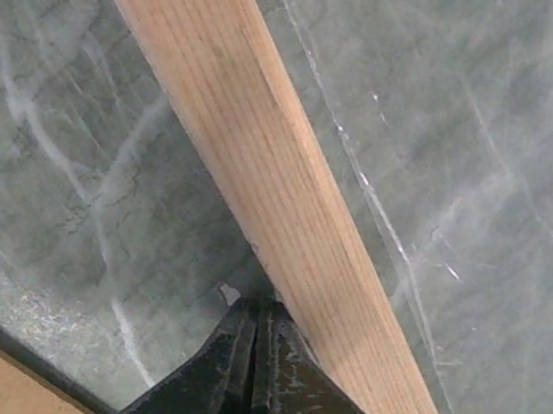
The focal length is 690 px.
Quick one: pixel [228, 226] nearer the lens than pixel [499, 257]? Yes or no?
yes

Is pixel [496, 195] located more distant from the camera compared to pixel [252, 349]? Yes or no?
yes

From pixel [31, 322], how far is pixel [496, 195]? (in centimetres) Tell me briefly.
Straight line: 10.4 cm.

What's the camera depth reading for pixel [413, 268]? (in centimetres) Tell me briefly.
15.8 cm.

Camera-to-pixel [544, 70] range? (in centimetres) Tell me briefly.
About 14.3 cm from the camera.

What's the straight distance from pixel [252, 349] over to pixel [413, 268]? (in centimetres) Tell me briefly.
It's about 6.0 cm.

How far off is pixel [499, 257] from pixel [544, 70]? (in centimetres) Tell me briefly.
Best guess: 4.5 cm.

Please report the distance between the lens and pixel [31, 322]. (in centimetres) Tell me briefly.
13.9 cm, roughly.

